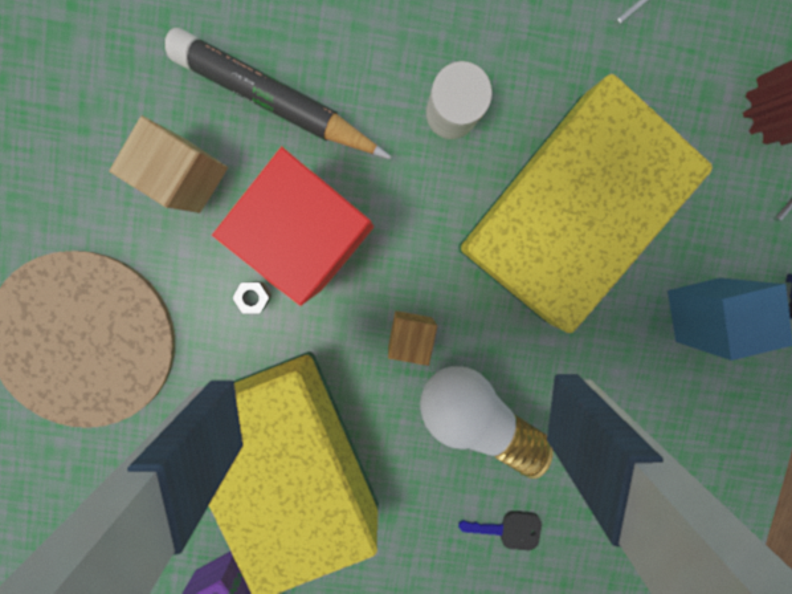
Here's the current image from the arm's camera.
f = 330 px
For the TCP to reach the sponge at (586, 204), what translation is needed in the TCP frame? 97 millimeters right, 66 millimeters up, 71 millimeters forward
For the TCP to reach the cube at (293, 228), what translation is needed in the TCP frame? 43 millimeters left, 57 millimeters up, 44 millimeters forward
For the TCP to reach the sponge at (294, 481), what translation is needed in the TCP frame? 50 millimeters left, 69 millimeters down, 38 millimeters forward
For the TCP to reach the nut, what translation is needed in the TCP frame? 84 millimeters left, 11 millimeters up, 81 millimeters forward
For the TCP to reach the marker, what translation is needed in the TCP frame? 65 millimeters left, 122 millimeters up, 87 millimeters forward
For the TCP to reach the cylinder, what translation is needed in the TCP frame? 31 millimeters right, 116 millimeters up, 80 millimeters forward
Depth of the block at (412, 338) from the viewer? 174 millimeters
